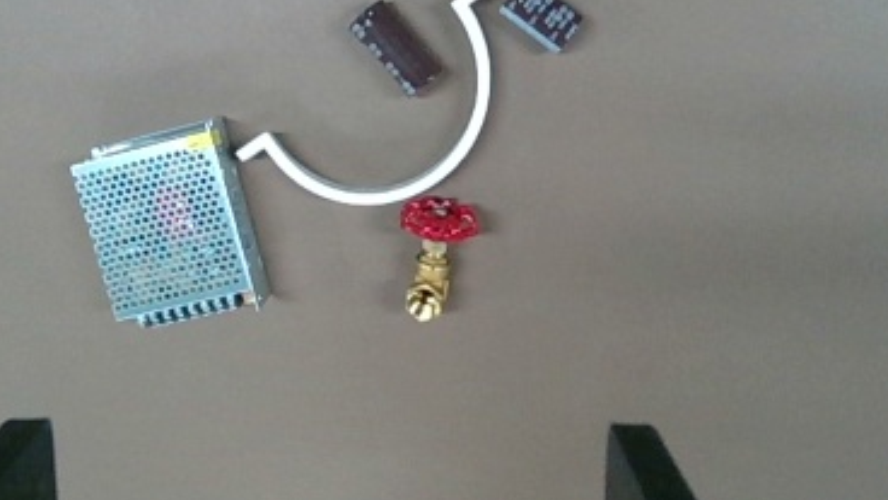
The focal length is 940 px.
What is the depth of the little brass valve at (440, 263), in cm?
61.6
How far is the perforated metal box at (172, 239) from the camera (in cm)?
62.7
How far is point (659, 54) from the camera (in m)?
0.61
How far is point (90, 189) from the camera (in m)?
0.61
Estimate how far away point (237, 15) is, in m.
0.63
